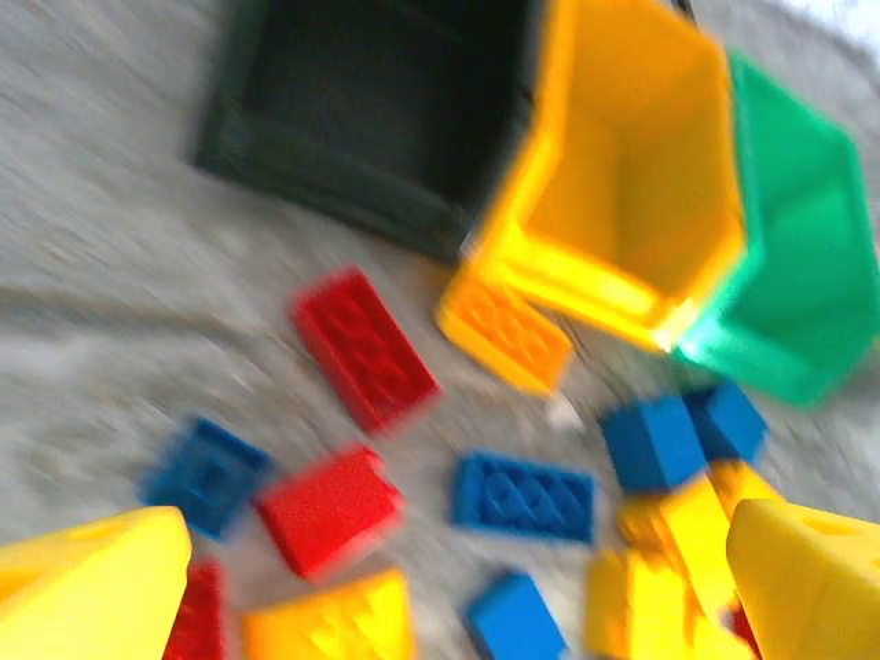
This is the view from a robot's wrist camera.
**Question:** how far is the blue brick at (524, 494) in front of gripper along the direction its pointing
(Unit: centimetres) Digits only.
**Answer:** 11.2

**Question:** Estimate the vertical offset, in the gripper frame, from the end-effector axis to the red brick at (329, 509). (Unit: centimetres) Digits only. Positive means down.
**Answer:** 6.4

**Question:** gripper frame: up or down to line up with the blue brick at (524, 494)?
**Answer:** down

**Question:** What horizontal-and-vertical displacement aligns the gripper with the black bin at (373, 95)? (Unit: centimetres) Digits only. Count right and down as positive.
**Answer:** -4.3, -6.1

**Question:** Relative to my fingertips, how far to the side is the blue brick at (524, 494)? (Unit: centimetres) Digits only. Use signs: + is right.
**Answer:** 3.1

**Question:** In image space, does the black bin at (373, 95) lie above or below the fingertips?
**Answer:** above

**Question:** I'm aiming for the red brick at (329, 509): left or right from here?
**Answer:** left

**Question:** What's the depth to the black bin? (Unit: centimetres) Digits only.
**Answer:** 28.4

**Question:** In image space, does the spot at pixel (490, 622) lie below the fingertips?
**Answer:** yes

